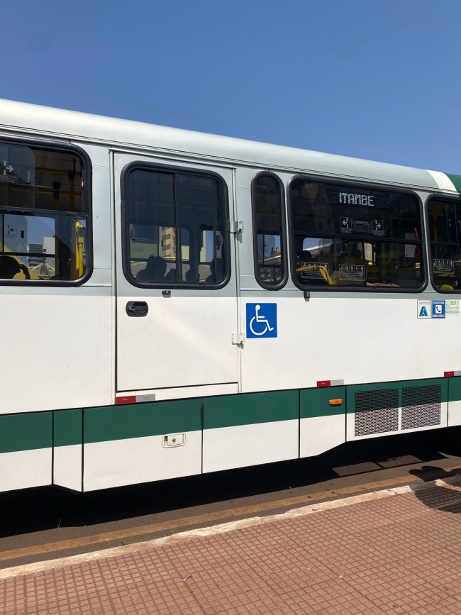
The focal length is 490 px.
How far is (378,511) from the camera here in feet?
14.8

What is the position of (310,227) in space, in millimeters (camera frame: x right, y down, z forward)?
(796, -793, 4840)

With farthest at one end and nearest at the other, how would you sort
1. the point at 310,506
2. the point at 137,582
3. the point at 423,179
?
1. the point at 423,179
2. the point at 310,506
3. the point at 137,582

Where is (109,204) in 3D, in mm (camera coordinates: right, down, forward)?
(-990, -842, 4004)

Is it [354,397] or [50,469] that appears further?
[354,397]

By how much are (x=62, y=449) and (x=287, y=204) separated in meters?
2.94

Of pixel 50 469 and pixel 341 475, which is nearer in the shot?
pixel 50 469

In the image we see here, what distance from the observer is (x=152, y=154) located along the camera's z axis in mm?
4168

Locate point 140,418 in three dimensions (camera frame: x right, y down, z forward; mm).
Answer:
(-734, 911, 4004)

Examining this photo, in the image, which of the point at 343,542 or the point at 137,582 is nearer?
the point at 137,582

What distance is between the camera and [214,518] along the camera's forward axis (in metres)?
4.46

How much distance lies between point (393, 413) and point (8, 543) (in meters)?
3.84

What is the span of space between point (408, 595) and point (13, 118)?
4.39m

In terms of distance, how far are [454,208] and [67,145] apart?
171 inches

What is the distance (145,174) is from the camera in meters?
4.16

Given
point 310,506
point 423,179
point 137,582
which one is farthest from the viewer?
point 423,179

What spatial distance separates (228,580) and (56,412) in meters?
1.74

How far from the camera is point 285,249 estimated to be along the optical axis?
4707 millimetres

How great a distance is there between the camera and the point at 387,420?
518 centimetres

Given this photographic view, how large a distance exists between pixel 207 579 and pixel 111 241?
262 centimetres

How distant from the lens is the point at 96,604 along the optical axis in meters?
3.09

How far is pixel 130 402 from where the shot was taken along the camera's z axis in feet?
13.1

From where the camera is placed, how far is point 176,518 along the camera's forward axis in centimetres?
449
